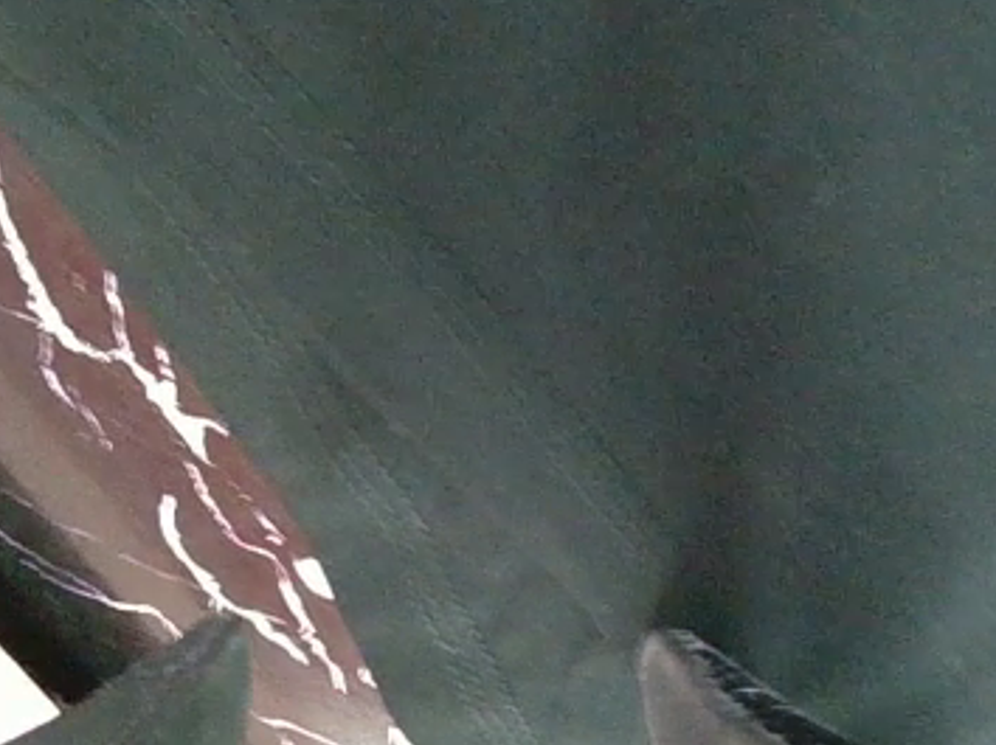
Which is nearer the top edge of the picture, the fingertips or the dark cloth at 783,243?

the dark cloth at 783,243

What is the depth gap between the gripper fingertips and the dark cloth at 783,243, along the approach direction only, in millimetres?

about 20 mm

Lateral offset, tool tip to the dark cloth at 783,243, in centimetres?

right: 3.8 cm

